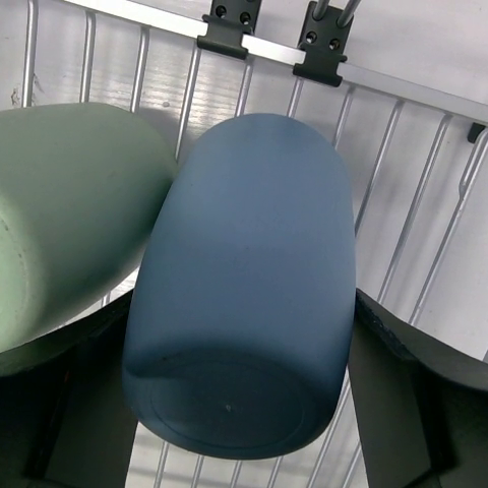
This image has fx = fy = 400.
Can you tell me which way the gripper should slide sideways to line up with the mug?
Left

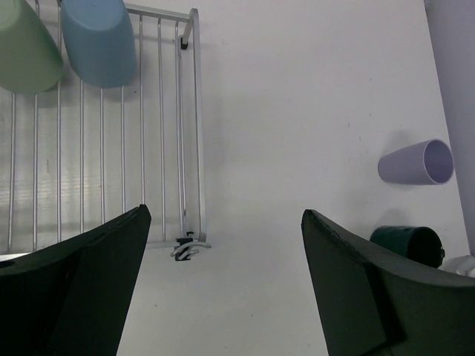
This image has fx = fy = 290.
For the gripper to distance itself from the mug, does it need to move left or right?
Left

